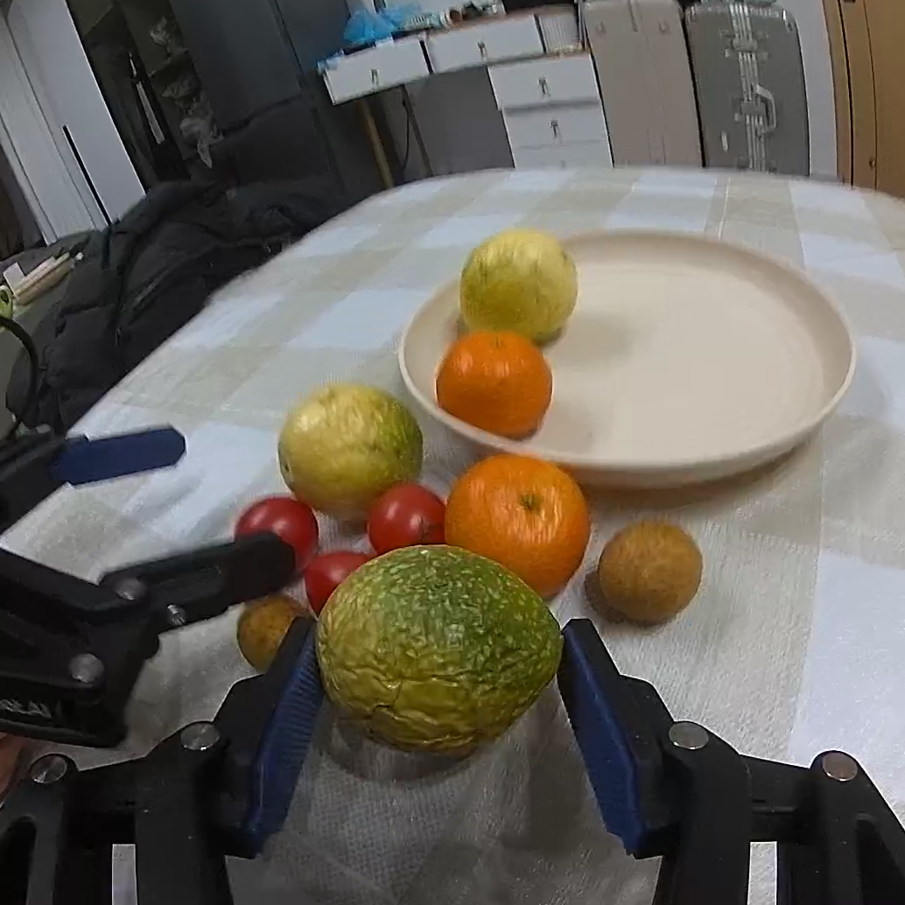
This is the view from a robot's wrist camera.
Edge to edge, the wrinkled green-yellow fruit spans 4.5 centimetres.
The distance from the camera to the dark jacket is 67.1 centimetres.
The segment joining the wrinkled green-yellow fruit located at (438, 647) and the dark jacket located at (172, 265) has a length of 79.5 centimetres.
